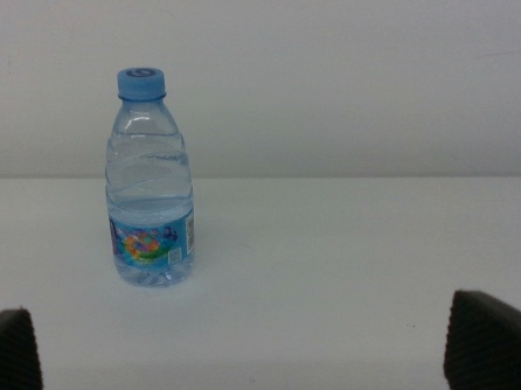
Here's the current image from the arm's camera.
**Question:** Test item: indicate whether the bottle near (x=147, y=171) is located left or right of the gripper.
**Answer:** Left.

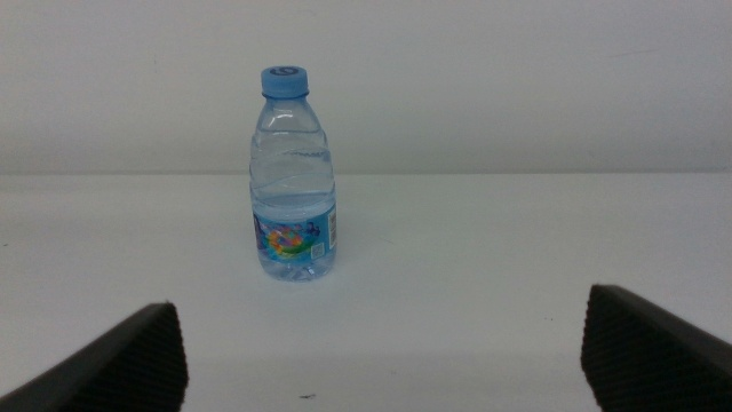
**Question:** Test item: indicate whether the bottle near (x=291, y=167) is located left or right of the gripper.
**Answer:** Left.

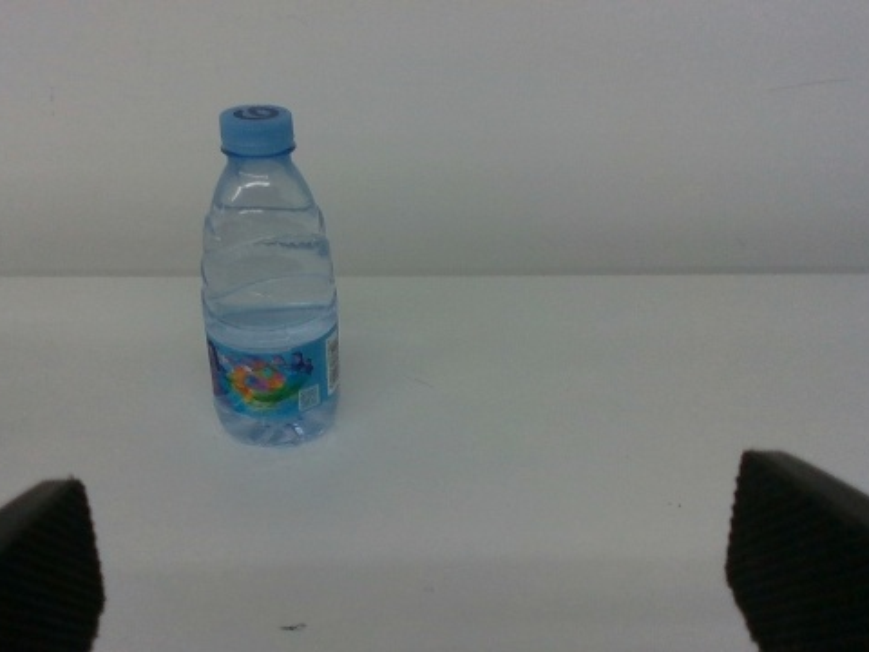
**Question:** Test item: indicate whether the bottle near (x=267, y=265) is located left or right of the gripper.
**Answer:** Left.

